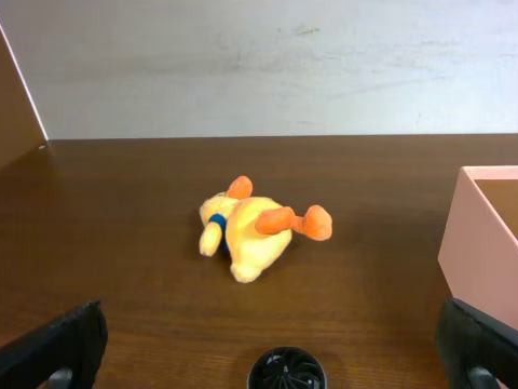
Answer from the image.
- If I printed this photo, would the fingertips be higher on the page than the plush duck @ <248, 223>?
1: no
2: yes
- 1
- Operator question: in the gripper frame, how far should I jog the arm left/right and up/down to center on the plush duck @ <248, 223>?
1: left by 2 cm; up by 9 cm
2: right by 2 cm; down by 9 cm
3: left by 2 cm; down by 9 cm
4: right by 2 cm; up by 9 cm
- 3
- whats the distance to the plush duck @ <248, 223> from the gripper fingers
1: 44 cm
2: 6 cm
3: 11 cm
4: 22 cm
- 4
